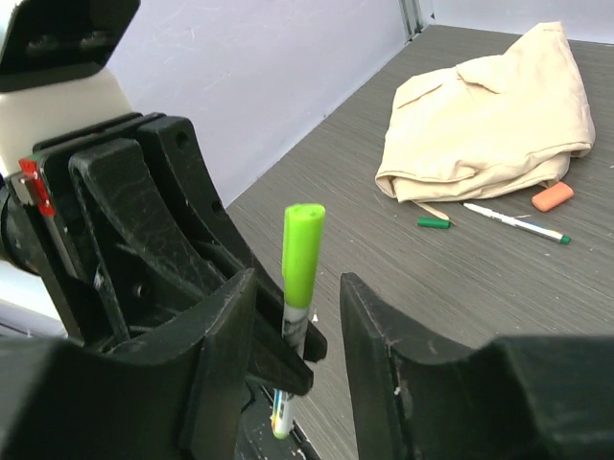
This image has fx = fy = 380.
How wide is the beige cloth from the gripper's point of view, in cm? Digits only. 28
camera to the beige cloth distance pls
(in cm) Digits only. 53
